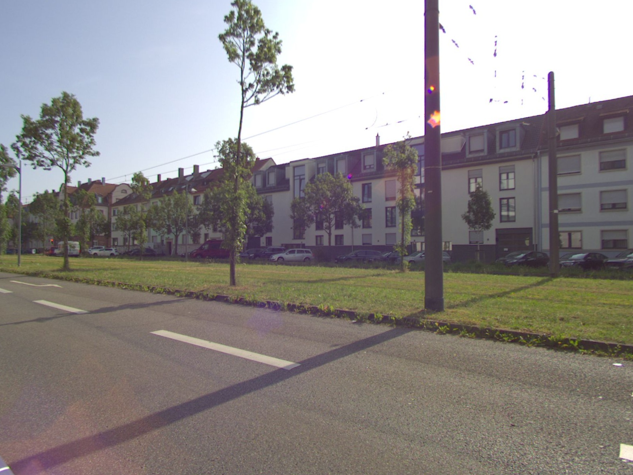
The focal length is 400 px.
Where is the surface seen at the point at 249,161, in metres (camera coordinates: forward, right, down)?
(28.66, -4.86, -5.37)

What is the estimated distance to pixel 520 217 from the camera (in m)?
36.4

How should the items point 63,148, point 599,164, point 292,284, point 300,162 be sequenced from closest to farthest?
point 292,284, point 63,148, point 599,164, point 300,162

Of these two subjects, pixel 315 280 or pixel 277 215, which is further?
pixel 277 215

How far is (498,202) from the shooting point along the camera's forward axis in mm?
37600

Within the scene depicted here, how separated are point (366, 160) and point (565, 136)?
61.9 feet

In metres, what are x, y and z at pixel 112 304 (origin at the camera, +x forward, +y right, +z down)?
(9.90, -5.24, 1.67)

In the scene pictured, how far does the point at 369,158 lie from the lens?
46.5 meters

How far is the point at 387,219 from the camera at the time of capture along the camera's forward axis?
44.5 m

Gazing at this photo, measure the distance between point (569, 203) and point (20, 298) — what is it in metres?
37.8

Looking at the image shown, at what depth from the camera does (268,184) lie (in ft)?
183

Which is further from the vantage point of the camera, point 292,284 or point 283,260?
point 283,260

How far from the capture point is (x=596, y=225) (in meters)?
33.3

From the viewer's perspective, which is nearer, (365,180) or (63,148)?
(63,148)

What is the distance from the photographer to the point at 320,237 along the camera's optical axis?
4950 centimetres

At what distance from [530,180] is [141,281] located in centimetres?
3376

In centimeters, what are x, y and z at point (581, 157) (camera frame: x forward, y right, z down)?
(3394, 2116, -622)

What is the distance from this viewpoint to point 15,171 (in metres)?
23.0

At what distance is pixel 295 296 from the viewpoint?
388 inches

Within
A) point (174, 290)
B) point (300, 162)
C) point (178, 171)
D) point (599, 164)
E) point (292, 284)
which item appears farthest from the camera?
point (178, 171)

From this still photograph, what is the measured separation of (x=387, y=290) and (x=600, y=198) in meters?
29.5

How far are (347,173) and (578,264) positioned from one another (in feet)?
92.7

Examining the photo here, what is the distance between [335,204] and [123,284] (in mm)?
24092
